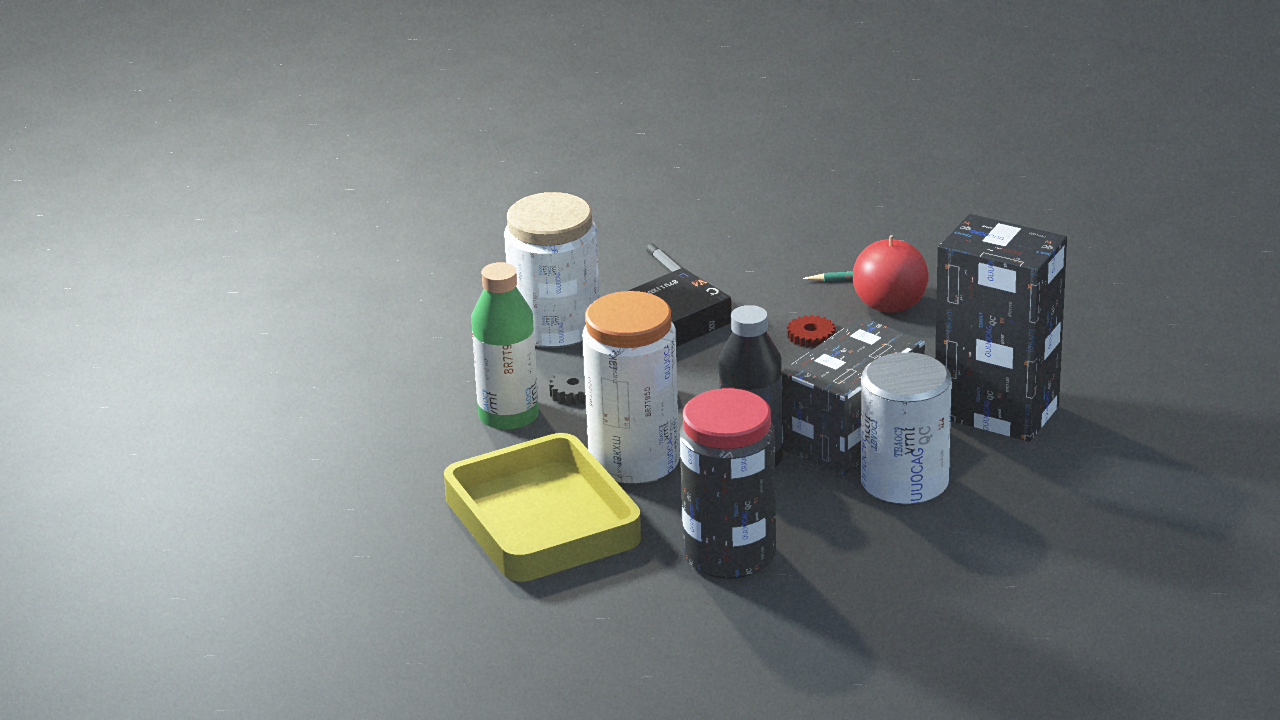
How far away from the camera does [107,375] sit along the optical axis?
8.878 ft

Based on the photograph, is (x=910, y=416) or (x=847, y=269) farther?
(x=847, y=269)

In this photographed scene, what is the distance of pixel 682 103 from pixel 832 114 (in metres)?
0.160

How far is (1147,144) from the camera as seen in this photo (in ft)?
9.906

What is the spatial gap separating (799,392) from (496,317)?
0.268 m

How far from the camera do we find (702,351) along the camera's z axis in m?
2.707

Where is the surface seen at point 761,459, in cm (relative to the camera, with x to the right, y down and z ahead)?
(9.6, 7.9, 235.2)

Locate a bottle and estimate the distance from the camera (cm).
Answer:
(504, 351), 256.5 cm

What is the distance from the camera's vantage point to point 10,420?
264.7 centimetres

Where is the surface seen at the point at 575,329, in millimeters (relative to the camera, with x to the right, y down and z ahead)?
(-59, -28, 2709)

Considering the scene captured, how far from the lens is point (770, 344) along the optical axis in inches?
98.08

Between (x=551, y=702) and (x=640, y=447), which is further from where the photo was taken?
(x=640, y=447)

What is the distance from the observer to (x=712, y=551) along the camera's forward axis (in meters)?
2.389

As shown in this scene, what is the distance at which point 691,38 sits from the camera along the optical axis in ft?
10.715

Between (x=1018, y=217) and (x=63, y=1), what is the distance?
1.178 meters

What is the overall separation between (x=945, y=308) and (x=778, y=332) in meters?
0.236

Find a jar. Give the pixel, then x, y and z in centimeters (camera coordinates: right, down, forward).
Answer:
(554, 263), at (-7.7, -8.7, 266.7)

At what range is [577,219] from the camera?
2672 mm

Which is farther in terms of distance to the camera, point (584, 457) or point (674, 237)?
point (674, 237)
